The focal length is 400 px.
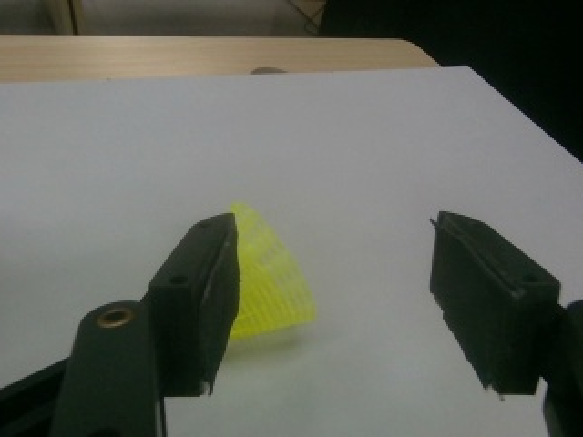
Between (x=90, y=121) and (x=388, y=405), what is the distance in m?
0.247

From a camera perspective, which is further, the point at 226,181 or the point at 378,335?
the point at 226,181

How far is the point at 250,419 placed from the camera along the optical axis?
169 millimetres

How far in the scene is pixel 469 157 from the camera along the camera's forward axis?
1.136ft

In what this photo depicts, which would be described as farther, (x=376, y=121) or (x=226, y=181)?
(x=376, y=121)

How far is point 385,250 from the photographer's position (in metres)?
0.251

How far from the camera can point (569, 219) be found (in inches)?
12.68

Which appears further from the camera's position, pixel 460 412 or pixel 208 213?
pixel 208 213

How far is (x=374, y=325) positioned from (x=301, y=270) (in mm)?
50

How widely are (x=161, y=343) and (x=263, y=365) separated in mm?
124

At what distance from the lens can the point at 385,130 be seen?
34.0 cm

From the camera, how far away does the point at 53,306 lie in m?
0.180

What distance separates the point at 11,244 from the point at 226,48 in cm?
29.3

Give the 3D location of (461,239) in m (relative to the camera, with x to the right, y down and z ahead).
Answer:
(0.038, 0.005, 0.087)

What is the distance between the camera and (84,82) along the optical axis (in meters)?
0.284

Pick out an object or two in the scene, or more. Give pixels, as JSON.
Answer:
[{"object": "yellow shuttlecock", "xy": [268, 274]}]

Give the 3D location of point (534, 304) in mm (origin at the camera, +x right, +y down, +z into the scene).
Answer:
(44, 16, 70)

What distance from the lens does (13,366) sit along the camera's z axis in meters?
0.161
